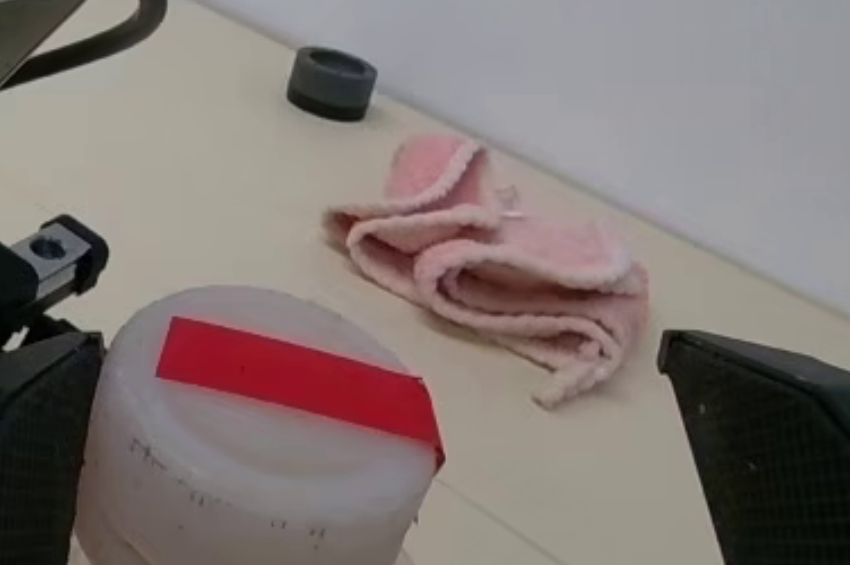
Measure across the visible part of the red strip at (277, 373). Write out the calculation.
Real span ≈ 3.4 cm
Opposite edges: (166, 337), (436, 426)
Span in pixels = sqrt((436 - 166)^2 + (426 - 337)^2) = 284 px
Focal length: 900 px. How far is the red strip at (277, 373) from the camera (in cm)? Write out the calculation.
Distance = focal length * real span / span in pixels = 900 * 3.4 / 284 = 10.8 cm
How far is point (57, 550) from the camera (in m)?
0.083
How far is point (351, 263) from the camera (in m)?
0.487
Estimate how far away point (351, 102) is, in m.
0.659
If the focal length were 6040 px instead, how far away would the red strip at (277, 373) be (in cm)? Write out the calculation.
Distance = focal length * real span / span in pixels = 6040 * 3.4 / 284 = 72.3 cm
